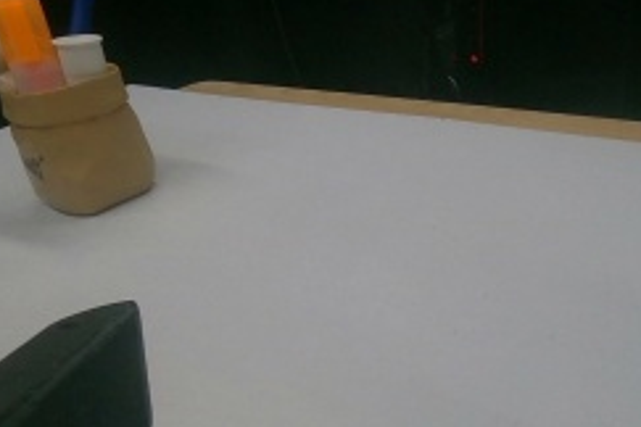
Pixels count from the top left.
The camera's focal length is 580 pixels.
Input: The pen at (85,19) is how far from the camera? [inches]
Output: 14.4
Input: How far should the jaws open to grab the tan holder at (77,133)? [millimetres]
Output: 70
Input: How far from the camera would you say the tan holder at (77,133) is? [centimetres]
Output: 33.5
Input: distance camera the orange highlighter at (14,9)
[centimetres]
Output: 31.4
